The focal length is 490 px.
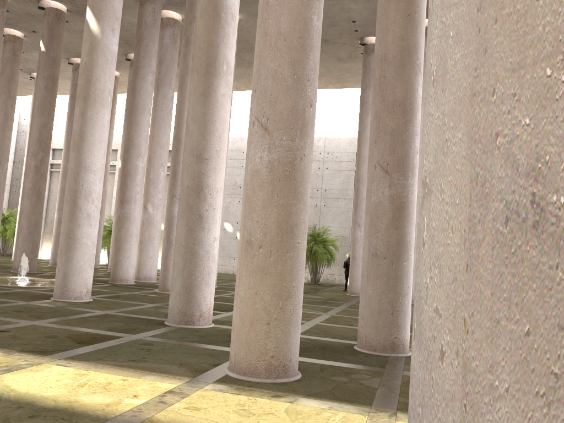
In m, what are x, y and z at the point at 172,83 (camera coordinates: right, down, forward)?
(-4.29, -5.00, 19.07)

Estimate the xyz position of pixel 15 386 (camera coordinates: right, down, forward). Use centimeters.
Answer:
(-242, 158, 442)

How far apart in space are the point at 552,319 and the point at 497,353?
135mm

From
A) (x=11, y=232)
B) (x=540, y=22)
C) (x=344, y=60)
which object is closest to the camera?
(x=540, y=22)

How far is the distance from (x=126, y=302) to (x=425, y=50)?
45.6 feet

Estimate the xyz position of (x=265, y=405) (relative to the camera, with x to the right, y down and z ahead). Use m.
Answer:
(-0.15, 1.75, 4.41)

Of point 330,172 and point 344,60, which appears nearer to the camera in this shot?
point 344,60

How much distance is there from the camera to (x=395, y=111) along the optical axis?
7594mm

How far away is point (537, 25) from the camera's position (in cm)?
107

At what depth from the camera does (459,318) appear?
113 centimetres

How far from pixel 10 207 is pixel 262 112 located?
3322 cm

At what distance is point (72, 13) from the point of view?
19860mm

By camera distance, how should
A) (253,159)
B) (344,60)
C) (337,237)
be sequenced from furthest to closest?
(337,237) > (344,60) > (253,159)

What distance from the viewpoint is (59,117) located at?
32986 millimetres

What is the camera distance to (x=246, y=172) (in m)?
5.69

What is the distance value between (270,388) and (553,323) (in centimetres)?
435

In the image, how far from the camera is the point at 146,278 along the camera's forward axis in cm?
1823

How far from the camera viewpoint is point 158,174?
18.6 metres

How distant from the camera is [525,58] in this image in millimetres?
1077

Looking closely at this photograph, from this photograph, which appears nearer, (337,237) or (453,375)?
(453,375)

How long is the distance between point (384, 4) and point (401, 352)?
5.50m

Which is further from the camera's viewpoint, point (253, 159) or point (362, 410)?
point (253, 159)

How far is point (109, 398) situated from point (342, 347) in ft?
13.8
